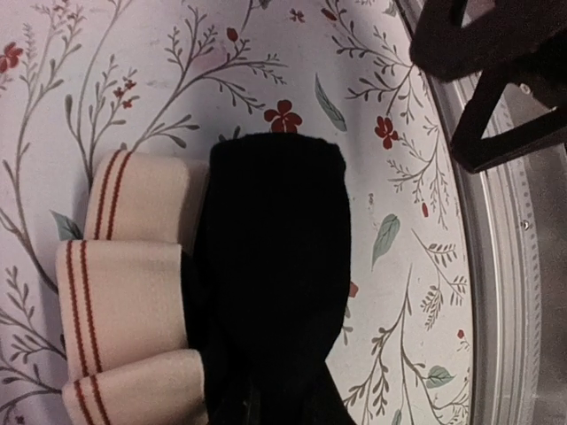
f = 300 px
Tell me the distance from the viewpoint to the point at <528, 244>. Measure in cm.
It's 23.0 cm away.
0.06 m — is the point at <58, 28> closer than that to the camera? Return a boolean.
False
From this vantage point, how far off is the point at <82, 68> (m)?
Roughly 0.091 m.
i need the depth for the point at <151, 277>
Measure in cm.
Roughly 7.4 cm from the viewpoint.
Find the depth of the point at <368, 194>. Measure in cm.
About 14.0 cm from the camera.
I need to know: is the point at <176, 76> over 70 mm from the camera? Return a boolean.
True
